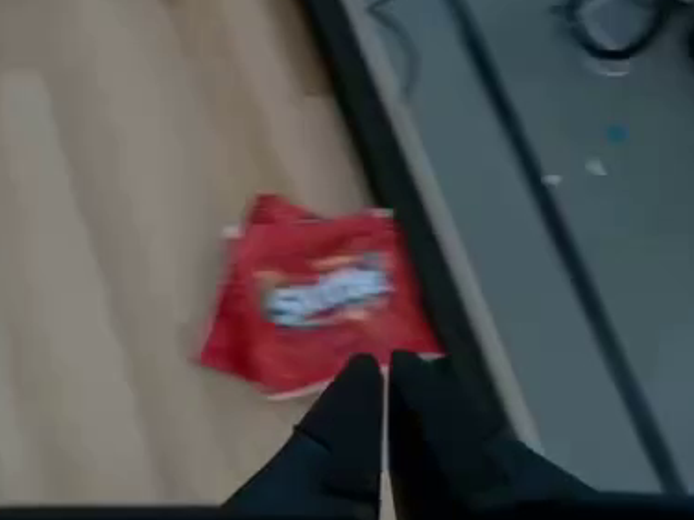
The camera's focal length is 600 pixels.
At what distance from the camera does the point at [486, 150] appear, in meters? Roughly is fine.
1.55 meters.

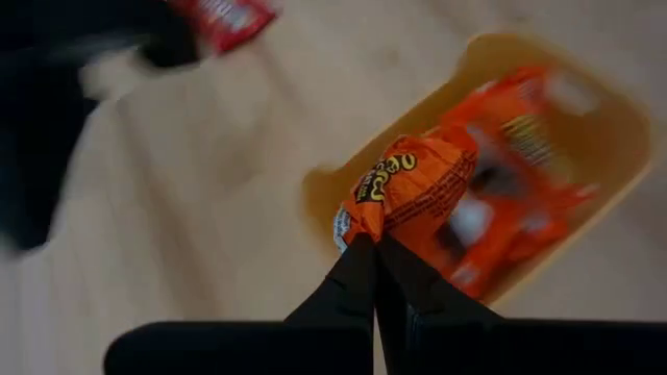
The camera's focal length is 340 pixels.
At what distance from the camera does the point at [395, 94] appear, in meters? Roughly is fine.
0.25 meters.

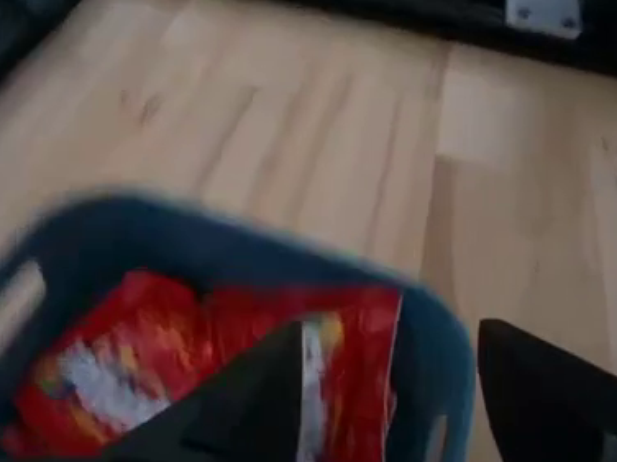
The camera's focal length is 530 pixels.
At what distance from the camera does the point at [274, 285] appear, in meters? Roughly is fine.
0.19 meters.

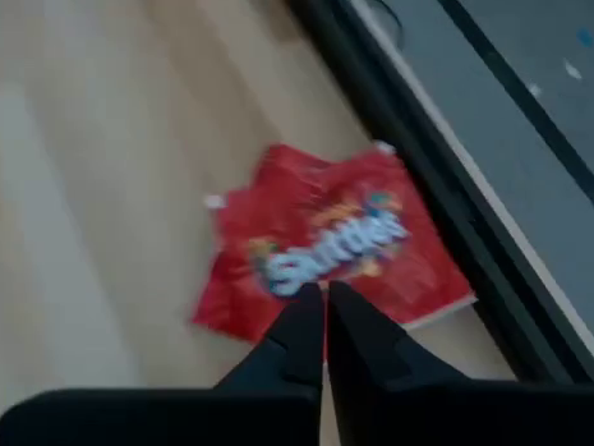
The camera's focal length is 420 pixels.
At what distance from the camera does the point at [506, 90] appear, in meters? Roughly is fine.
1.36 meters.

